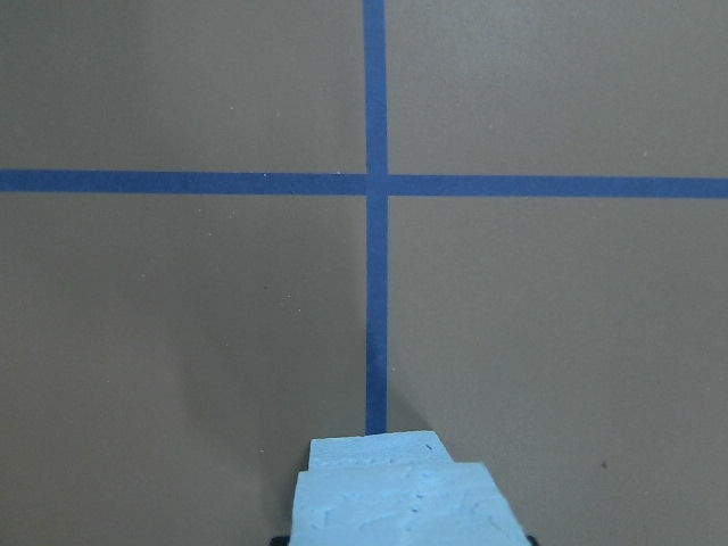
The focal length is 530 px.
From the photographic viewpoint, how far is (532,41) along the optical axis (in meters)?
0.250

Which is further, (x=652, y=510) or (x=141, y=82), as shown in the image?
(x=652, y=510)

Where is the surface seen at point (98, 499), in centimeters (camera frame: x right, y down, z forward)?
(-12.2, 10.3, 24.2)

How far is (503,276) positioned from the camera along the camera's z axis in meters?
0.253

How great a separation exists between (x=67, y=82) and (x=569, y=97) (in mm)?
231

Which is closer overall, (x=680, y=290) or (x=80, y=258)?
(x=80, y=258)

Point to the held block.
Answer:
(399, 509)

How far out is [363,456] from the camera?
0.737 ft

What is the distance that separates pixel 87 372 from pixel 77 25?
0.511 ft

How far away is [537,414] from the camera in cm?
25.6

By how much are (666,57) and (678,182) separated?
0.200ft

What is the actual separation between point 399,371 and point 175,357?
104 mm

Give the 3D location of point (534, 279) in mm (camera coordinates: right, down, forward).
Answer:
(82, 2, 254)

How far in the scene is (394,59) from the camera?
0.246 metres

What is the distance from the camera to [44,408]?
239 millimetres

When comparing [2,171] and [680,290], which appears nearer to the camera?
[2,171]

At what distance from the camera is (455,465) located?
164 mm

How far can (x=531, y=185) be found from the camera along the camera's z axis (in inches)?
9.94
